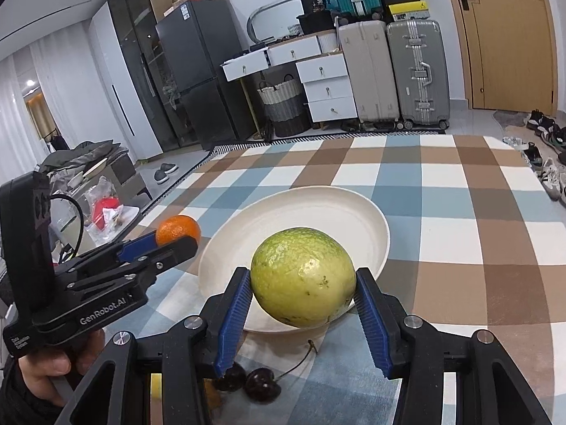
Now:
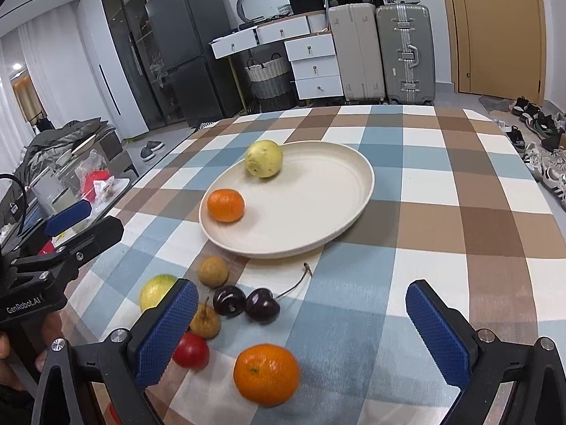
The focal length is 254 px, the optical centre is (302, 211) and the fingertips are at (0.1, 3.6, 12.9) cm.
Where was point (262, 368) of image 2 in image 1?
out of view
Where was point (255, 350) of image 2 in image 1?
out of view
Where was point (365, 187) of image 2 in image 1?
[380, 246]
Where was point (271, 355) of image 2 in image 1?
out of view
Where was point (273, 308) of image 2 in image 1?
[273, 389]
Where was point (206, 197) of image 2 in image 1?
[209, 248]
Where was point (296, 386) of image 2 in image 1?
out of view
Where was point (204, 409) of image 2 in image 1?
out of view
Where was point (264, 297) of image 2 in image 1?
[264, 379]
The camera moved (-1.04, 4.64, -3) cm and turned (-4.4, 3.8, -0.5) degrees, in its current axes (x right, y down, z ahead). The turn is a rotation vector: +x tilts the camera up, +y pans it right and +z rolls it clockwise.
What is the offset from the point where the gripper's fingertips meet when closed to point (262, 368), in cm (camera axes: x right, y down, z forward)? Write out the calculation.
Match in image 1: out of view, so can't triangulate
Depth: about 14.1 cm
Right of the camera: about -2.6 cm
Down from the camera: about 10.2 cm
From the fingertips = (right, down, depth) - fingertips = (-2.6, 10.2, 14.1) - (0.1, 3.6, 12.9) = (-2.7, 6.6, 1.2) cm
Between the fingers? no
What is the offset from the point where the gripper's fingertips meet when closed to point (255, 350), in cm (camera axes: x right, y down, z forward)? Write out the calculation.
Match in image 1: out of view, so can't triangulate
Depth: about 15.4 cm
Right of the camera: about -3.2 cm
Down from the camera: about 9.6 cm
From the fingertips = (right, down, depth) - fingertips = (-3.2, 9.6, 15.4) - (0.1, 3.6, 12.9) = (-3.3, 6.0, 2.5) cm
Between the fingers? no
